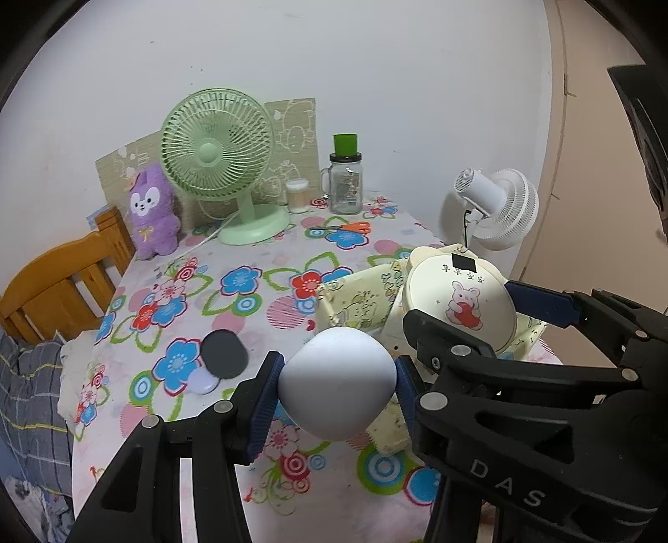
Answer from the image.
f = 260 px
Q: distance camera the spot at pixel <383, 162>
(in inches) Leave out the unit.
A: 26.2
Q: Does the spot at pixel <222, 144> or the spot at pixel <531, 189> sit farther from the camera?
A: spot at pixel <531, 189>
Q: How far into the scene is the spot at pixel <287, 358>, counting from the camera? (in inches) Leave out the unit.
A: 11.7
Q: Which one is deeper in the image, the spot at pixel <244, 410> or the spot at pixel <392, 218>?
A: spot at pixel <392, 218>
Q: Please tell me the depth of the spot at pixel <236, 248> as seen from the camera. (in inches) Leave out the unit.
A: 19.6
